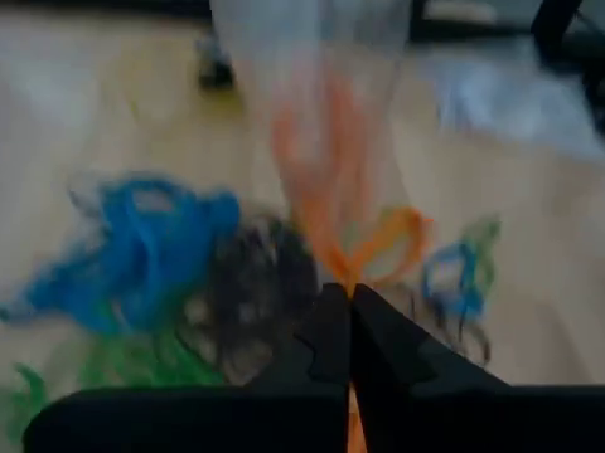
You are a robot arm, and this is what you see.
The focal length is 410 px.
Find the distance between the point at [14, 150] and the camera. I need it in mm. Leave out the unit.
334
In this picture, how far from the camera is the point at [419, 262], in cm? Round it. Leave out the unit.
29
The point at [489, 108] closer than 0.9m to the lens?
Yes
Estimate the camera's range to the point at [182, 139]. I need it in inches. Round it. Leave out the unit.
14
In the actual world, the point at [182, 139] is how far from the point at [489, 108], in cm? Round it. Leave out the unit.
32
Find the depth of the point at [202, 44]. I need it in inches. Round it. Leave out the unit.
16
